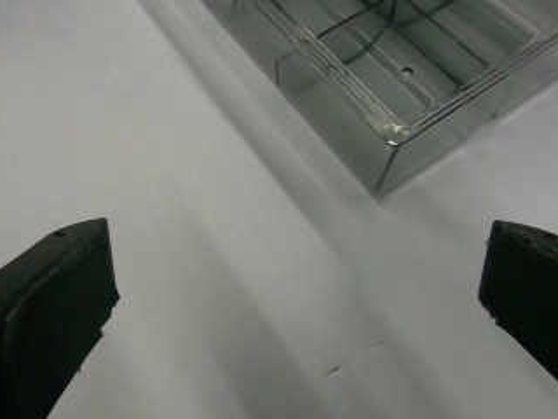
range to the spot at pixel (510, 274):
8.3 centimeters
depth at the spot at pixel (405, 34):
18.1 centimeters
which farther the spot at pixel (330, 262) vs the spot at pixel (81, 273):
the spot at pixel (330, 262)
